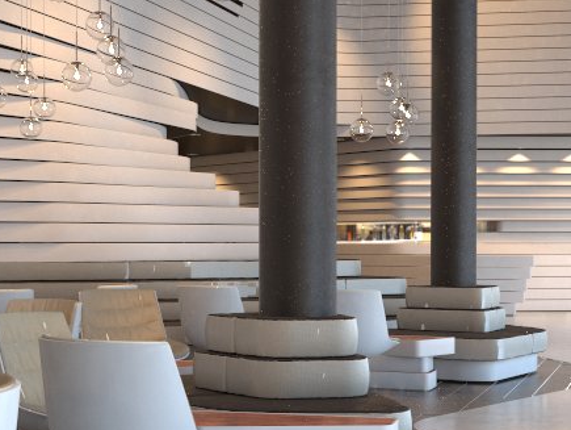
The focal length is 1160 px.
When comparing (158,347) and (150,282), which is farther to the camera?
(150,282)

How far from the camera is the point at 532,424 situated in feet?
22.5

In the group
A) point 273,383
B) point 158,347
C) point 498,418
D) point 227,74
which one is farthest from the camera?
point 227,74

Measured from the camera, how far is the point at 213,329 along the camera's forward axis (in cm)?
555

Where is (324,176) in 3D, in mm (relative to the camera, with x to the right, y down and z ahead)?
(183, -178, 5502)

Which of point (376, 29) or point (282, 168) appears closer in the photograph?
point (282, 168)

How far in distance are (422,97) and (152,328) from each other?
35.2ft

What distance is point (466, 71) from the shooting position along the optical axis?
9701 mm

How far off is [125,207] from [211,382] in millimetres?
5419

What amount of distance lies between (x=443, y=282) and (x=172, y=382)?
6415 millimetres

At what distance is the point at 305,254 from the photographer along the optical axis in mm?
5445

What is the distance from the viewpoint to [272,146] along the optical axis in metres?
5.50

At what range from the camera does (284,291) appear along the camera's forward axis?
545 centimetres

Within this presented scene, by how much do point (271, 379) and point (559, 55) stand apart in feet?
43.7

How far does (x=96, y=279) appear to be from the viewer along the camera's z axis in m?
10.4

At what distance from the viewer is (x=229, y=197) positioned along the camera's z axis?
1179cm

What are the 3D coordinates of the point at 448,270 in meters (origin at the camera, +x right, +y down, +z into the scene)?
(1.34, 0.46, 9.65)

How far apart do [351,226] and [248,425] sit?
15241mm

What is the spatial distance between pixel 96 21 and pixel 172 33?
609cm

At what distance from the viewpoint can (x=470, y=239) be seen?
9.68 metres

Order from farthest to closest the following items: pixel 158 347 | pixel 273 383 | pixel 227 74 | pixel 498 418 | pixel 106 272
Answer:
pixel 227 74, pixel 106 272, pixel 498 418, pixel 273 383, pixel 158 347

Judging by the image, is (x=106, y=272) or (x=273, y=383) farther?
(x=106, y=272)

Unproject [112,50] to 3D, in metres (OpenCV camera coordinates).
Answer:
(-0.98, -0.92, 6.52)
